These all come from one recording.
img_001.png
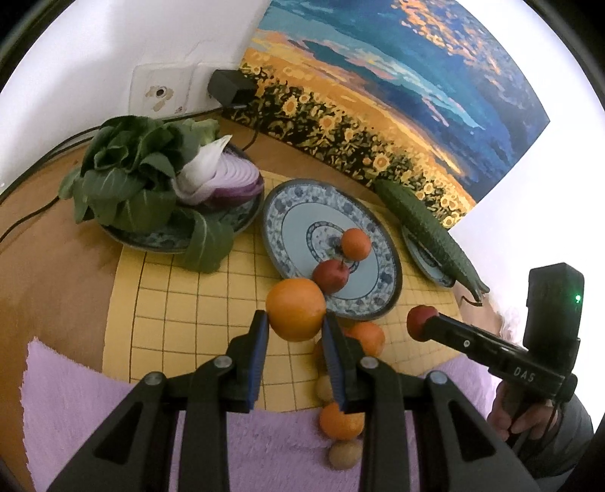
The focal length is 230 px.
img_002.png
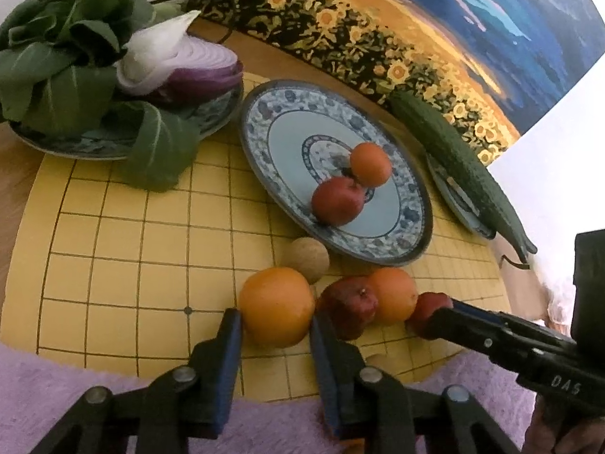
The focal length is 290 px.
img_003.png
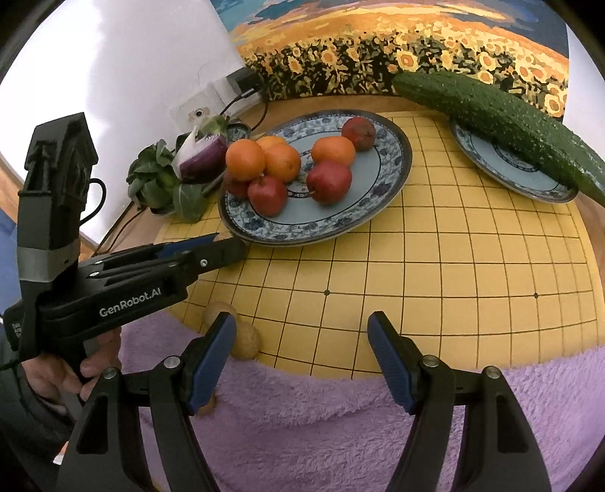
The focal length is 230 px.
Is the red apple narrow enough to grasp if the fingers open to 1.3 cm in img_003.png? no
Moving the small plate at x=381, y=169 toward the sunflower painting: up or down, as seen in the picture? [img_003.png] up
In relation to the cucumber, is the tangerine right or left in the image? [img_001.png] left
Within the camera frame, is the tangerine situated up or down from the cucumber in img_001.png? down
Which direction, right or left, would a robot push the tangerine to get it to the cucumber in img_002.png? right
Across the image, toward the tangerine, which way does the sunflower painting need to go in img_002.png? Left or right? left
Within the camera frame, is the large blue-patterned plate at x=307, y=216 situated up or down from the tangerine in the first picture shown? up
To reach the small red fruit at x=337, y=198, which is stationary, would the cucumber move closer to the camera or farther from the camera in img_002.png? closer
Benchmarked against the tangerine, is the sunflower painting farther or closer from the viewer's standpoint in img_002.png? farther
